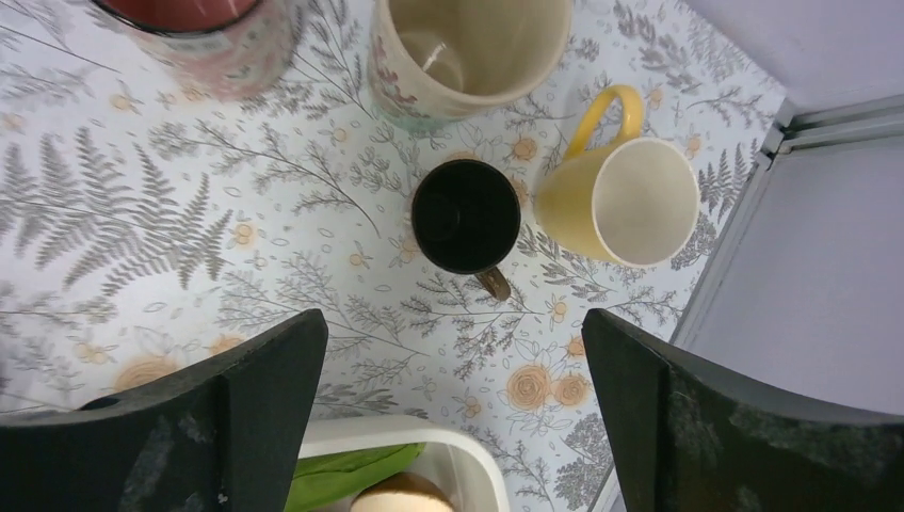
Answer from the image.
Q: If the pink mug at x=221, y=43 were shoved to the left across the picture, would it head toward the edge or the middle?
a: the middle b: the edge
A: b
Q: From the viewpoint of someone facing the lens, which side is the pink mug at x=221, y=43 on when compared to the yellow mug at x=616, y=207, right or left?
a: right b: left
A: a
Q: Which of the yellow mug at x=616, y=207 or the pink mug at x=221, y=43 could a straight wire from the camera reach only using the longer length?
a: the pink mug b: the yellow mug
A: b
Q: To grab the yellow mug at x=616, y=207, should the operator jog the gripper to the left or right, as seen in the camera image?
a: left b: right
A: b
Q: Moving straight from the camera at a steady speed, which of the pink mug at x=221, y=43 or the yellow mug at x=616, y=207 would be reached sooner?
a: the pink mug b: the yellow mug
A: a
